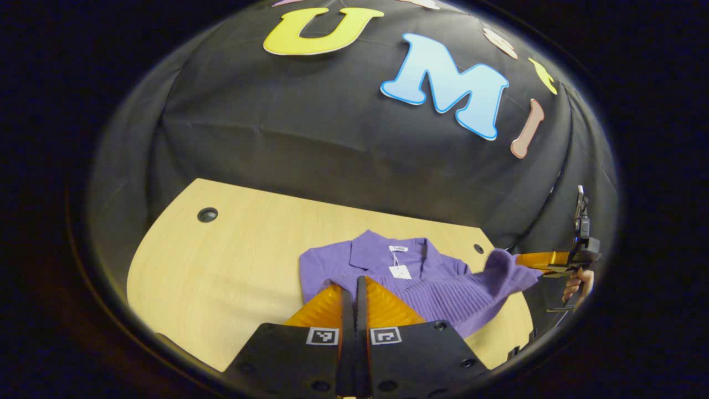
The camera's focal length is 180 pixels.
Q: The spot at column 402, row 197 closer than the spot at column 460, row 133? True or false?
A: false
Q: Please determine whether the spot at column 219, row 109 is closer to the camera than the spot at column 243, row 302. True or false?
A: false
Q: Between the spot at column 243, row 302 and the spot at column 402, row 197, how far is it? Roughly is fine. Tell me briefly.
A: About 53 cm.
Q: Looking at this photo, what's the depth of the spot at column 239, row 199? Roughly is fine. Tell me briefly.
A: 43 cm, roughly.
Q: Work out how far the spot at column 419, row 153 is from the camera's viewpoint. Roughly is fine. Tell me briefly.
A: Close to 46 cm.
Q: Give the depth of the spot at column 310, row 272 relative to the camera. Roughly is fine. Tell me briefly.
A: Looks like 31 cm.
